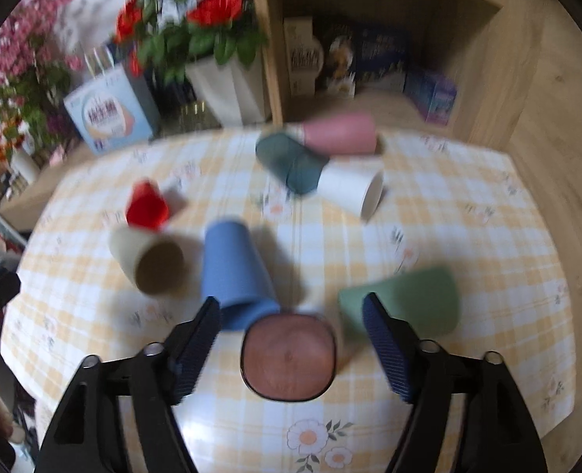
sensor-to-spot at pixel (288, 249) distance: 28.5 centimeters
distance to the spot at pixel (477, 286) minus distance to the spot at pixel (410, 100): -31.5 centimeters
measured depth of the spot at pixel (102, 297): 26.1 centimeters
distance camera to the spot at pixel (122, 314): 24.7 centimeters
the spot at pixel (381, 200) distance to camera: 31.8 centimeters
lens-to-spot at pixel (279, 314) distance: 15.1 centimeters
